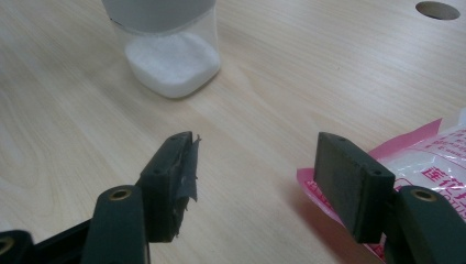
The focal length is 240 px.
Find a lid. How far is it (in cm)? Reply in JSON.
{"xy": [144, 15], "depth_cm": 15.5}
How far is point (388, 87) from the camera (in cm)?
22.2
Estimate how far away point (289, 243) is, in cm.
14.3
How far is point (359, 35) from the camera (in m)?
0.276
